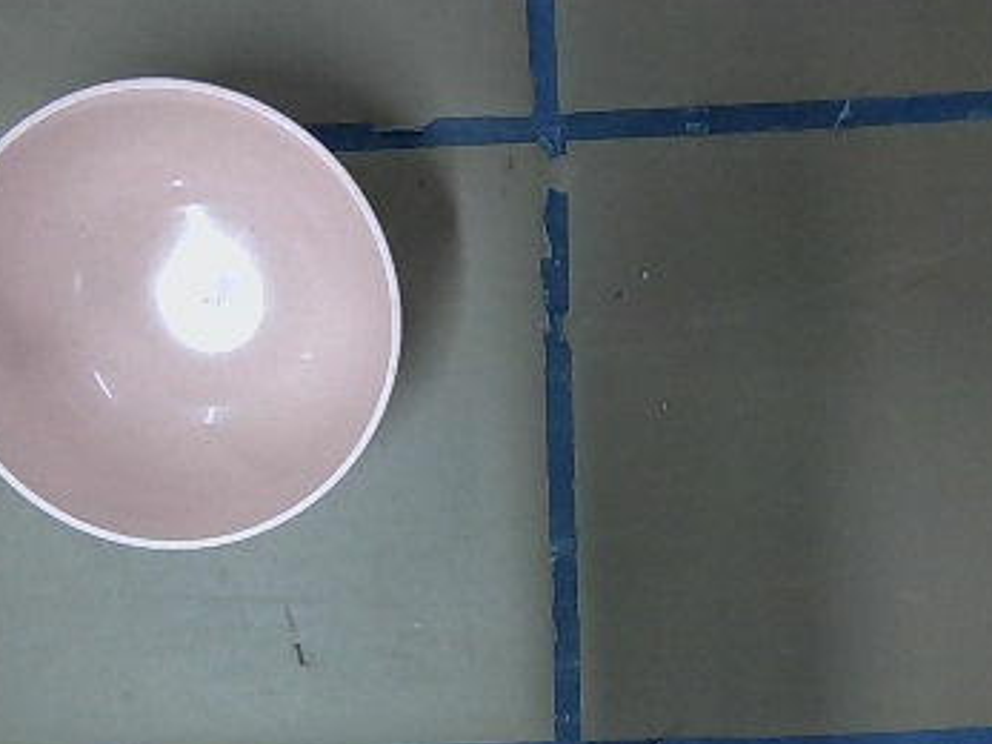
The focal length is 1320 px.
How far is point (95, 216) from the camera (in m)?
0.466
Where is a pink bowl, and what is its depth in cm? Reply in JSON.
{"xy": [167, 290], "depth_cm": 47.9}
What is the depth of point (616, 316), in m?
0.484
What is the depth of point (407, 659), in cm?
50.8
